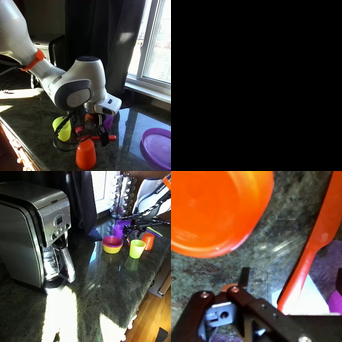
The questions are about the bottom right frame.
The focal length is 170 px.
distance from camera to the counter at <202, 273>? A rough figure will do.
Looks like 19 cm.
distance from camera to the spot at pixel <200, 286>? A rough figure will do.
Looks like 20 cm.
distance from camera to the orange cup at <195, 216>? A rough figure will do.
Looks like 8 cm.
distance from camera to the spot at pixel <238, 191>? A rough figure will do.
Looks like 7 cm.
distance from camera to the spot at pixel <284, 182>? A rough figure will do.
Looks like 15 cm.
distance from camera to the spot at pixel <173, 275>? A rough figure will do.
Looks like 20 cm.
